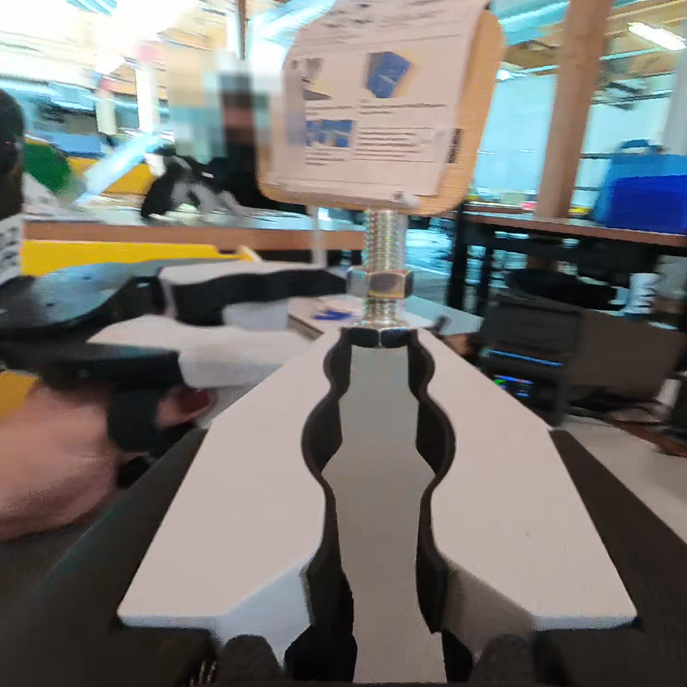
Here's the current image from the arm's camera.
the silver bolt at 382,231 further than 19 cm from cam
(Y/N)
N

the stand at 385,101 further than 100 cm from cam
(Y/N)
N

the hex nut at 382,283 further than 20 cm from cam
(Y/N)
N

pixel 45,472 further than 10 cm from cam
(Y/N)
Y

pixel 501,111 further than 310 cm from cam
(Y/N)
Y

